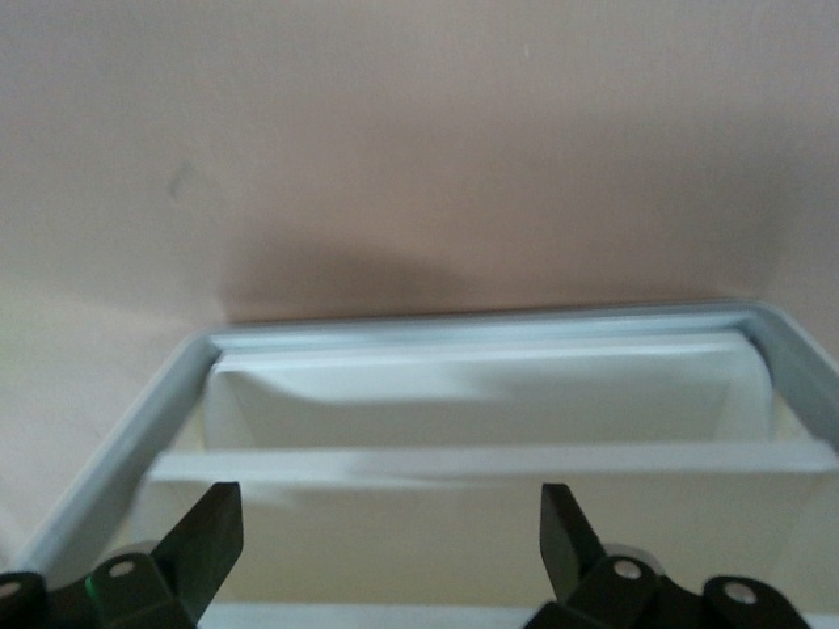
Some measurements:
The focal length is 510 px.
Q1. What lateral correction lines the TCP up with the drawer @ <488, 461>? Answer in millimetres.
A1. Right: 33 mm.

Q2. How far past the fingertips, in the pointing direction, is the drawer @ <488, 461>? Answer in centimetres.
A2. ~1.6 cm.

